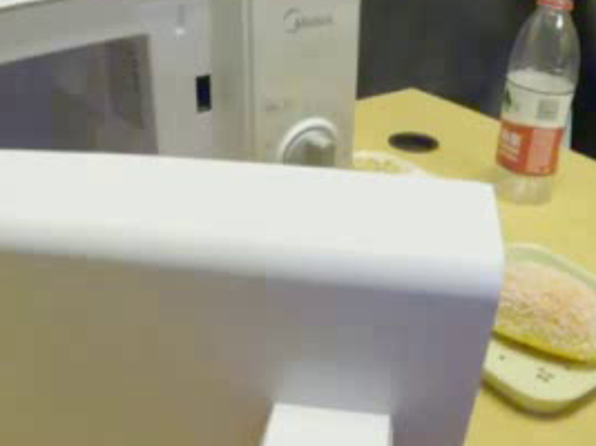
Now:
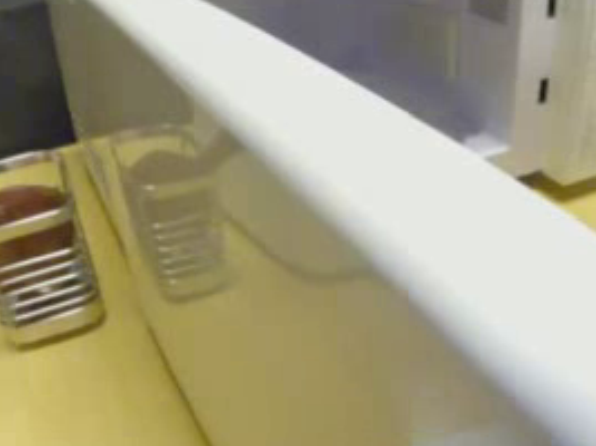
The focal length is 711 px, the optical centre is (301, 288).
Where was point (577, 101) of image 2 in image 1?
hidden
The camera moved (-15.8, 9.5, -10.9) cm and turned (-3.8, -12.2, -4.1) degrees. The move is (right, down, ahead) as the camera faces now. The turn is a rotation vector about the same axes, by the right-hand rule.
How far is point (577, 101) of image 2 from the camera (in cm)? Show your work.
In image 1: hidden, so can't triangulate
Depth by eye ≈ 51.7 cm
